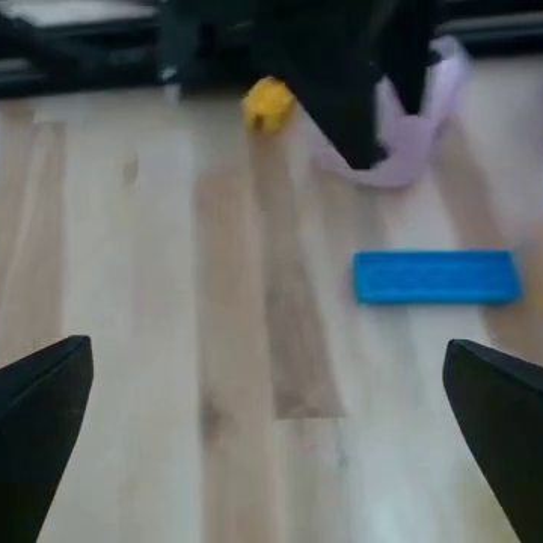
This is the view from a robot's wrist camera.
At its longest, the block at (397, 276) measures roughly 10.1 cm.
